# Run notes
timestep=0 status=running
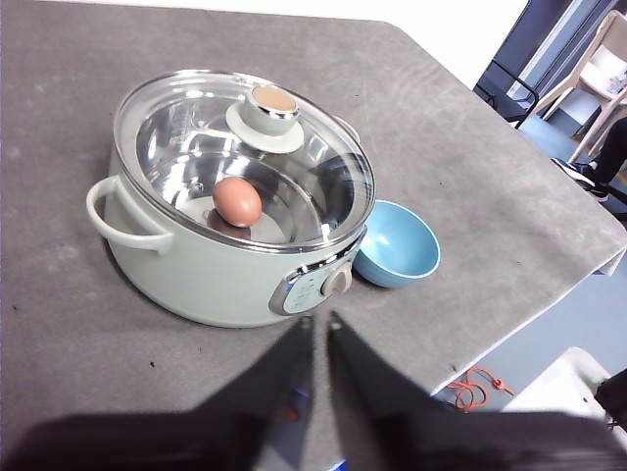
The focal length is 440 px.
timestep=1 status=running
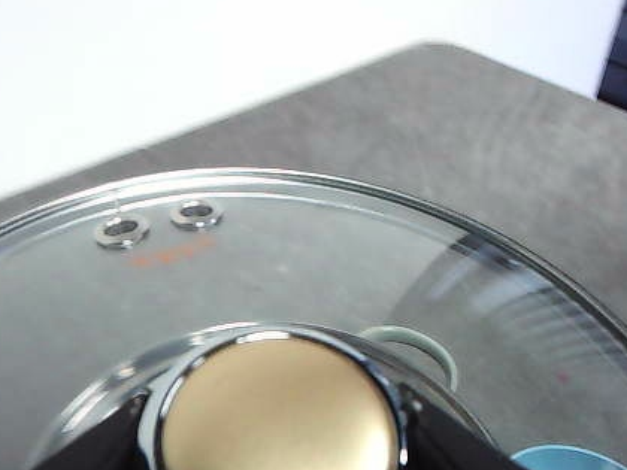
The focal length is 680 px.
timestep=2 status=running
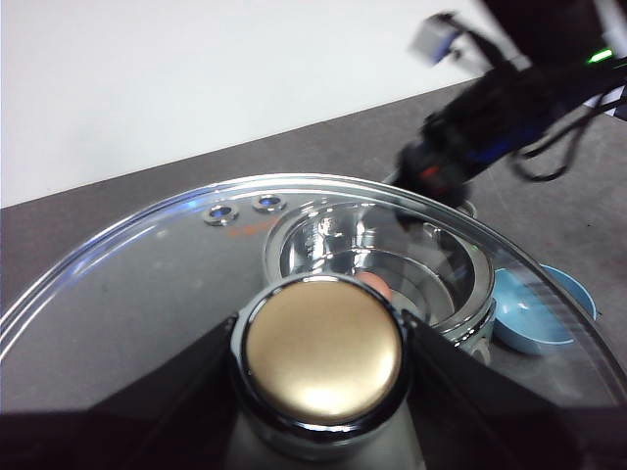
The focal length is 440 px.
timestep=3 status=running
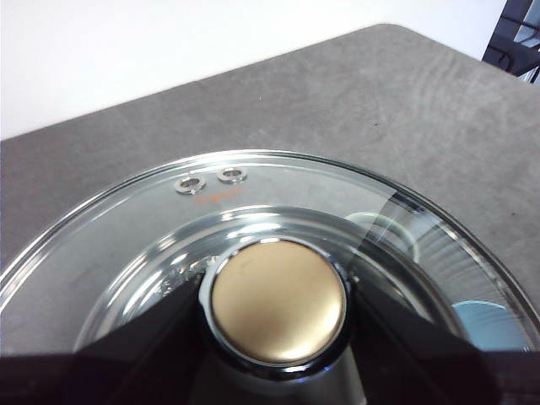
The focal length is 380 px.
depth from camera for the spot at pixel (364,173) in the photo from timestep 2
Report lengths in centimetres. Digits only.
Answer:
81.6
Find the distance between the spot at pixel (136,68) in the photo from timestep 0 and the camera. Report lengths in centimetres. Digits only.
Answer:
65.0
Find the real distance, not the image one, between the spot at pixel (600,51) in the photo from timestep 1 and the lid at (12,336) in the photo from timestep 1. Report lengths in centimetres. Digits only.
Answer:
158.2
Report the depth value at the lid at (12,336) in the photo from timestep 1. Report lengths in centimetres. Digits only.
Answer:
21.0
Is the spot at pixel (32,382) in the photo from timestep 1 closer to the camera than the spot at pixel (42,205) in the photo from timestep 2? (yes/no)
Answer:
yes
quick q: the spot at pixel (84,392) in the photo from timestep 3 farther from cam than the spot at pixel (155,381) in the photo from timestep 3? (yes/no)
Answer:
no
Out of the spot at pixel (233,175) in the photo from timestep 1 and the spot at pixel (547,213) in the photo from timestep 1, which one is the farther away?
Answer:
spot at pixel (547,213) in the photo from timestep 1
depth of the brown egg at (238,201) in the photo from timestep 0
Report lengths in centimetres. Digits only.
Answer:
43.0
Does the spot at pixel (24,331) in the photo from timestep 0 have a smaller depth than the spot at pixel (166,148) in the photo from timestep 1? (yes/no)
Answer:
yes
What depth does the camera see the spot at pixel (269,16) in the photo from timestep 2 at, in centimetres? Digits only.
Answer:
79.3
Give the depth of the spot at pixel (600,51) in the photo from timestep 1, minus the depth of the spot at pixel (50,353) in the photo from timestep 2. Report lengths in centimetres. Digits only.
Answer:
138.3
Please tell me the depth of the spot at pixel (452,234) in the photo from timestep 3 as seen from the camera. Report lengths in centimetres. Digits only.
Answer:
17.0
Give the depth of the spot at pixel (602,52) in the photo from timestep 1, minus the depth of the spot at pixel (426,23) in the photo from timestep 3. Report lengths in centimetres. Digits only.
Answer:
50.6
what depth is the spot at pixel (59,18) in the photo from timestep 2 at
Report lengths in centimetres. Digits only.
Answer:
64.8
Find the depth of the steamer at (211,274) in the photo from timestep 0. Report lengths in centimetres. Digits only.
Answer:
34.5
